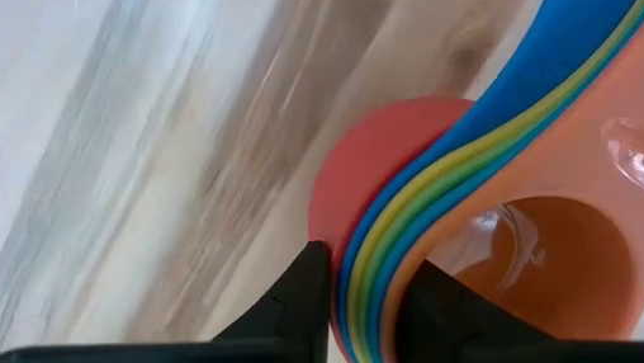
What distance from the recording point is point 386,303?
0.266 ft

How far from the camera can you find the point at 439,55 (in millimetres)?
164

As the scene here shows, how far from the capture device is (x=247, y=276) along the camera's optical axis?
0.178m

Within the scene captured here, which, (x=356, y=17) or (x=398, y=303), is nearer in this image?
(x=398, y=303)

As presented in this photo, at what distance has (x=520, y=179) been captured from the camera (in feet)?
0.251

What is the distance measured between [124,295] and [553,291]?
16.3cm

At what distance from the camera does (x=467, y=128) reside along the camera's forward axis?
0.078 metres

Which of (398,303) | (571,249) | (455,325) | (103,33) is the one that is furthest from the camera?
(103,33)

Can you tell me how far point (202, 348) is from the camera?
3.5cm

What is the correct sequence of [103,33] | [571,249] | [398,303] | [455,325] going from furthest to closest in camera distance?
[103,33] → [571,249] → [398,303] → [455,325]

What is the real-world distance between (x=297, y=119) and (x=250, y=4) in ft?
0.151

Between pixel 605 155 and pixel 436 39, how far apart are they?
0.321 ft

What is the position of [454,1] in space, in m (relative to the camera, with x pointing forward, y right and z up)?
(0.160, 0.051, 0.069)

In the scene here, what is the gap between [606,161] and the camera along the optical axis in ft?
0.263

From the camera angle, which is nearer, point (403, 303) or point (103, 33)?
point (403, 303)

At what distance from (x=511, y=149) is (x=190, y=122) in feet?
0.405

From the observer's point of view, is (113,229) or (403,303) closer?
(403,303)

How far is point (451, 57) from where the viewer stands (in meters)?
0.165

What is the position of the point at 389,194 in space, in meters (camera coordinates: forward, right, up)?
(0.081, 0.013, -0.003)

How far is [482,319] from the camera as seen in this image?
0.064 meters

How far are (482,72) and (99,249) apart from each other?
0.174 m

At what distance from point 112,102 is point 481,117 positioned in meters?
0.137

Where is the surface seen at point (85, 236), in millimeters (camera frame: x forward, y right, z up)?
(168, -98, -23)
